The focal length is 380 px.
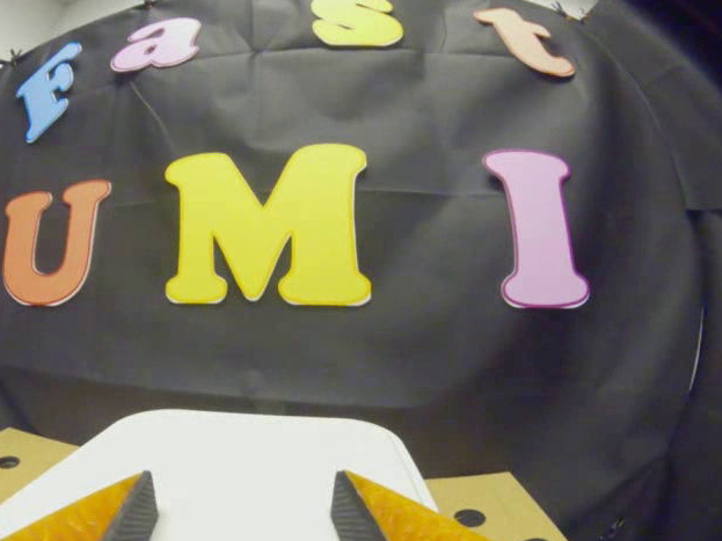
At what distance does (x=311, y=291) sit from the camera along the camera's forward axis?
1.943ft

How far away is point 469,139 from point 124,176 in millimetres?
655

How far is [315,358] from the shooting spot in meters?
0.586

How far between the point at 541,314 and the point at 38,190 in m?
1.065

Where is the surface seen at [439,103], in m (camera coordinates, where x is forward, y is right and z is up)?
(0.630, 0.173, 0.361)

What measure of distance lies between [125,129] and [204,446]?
29.59 inches

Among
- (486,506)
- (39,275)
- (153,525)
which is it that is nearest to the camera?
(153,525)

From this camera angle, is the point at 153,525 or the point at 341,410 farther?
the point at 341,410

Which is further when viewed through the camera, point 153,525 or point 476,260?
point 476,260

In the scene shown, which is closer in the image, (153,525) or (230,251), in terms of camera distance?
(153,525)

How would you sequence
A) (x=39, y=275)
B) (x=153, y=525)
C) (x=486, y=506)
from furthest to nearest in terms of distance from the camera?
(x=39, y=275), (x=486, y=506), (x=153, y=525)

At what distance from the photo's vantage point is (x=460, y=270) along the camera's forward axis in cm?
58.8

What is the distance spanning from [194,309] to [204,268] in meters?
0.085

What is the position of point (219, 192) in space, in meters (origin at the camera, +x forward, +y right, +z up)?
(0.599, -0.233, 0.160)

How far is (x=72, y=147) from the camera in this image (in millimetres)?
614

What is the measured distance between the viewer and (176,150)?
0.611m

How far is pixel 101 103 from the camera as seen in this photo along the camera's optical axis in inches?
24.71

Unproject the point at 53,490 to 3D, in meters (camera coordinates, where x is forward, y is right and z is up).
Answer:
(0.096, -0.137, -0.113)

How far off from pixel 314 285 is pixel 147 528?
51.2 cm

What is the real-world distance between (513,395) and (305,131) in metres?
0.627

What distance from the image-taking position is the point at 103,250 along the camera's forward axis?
588 mm

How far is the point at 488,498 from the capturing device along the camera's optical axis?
526 millimetres

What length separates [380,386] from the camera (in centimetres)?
57.6
